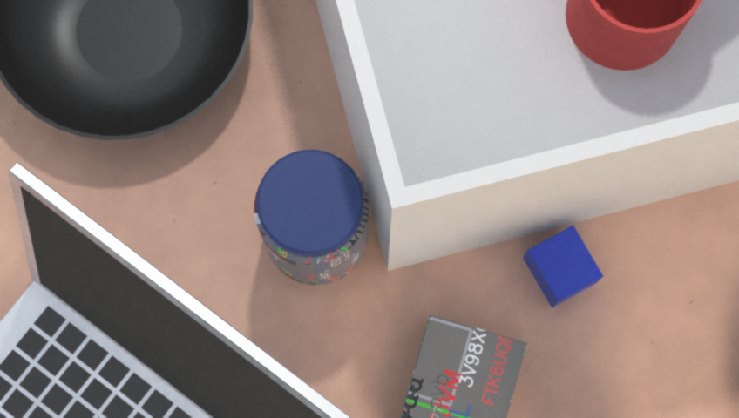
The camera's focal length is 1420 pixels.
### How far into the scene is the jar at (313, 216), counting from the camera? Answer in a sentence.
The jar at (313, 216) appears at a camera distance of 0.883 m.

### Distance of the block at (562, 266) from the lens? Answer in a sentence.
By my estimate, the block at (562, 266) is 0.962 m from the camera.

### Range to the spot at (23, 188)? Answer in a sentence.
The camera sees the spot at (23, 188) at a depth of 0.820 m.

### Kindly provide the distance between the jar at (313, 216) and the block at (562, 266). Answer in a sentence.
The real-world distance between the jar at (313, 216) and the block at (562, 266) is approximately 0.187 m.

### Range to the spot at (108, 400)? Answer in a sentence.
The spot at (108, 400) lies at roughly 0.966 m from the camera.

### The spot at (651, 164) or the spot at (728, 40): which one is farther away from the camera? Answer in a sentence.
Checking the spot at (651, 164) against the spot at (728, 40), the farther from the camera turns out to be the spot at (728, 40).

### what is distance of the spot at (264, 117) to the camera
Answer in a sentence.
The spot at (264, 117) lies at roughly 1.018 m from the camera.

